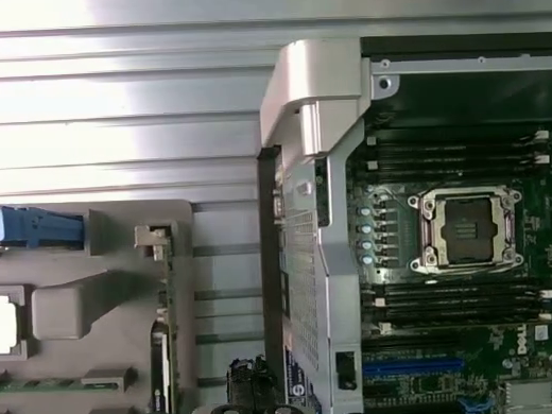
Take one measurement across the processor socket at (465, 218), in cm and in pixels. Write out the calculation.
Physical span ≈ 7.4 cm
Edges: (464, 188), (467, 273)
Span in the image = sqrt((467 - 464)^2 + (273 - 188)^2) = 85 px
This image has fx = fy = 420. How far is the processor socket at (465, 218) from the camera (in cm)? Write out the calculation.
Distance = focal length * physical span / span in the image = 420 * 7.4 / 85 = 36.6 cm
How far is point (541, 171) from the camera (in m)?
0.364
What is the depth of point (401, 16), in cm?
36.8
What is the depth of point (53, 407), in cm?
36.9
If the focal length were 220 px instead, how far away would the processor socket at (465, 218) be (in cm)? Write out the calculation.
Distance = focal length * physical span / span in the image = 220 * 7.4 / 85 = 19.2 cm
